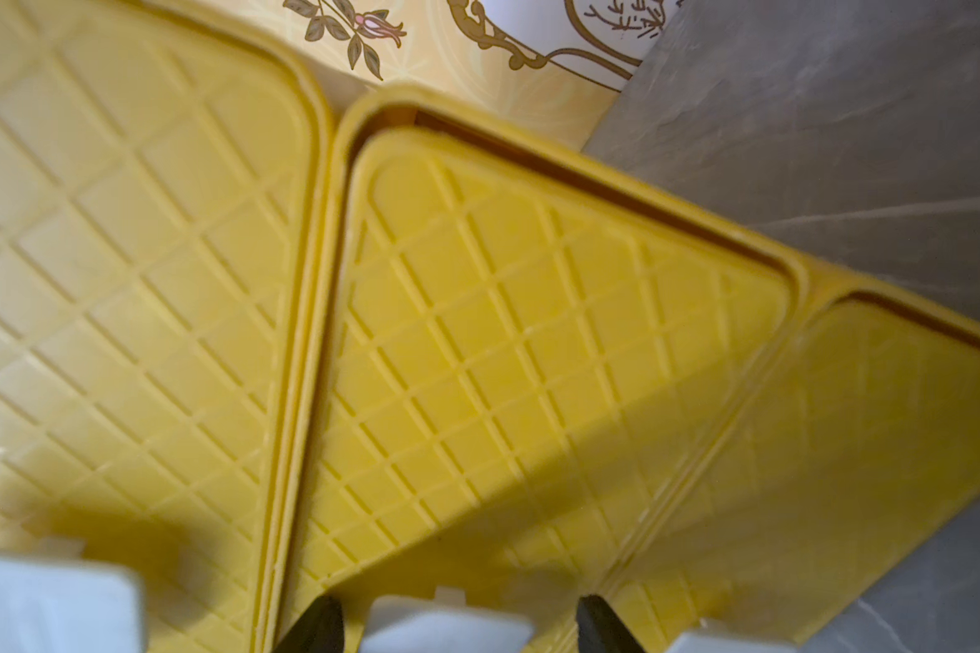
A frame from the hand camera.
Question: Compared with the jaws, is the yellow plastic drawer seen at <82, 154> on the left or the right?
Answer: left

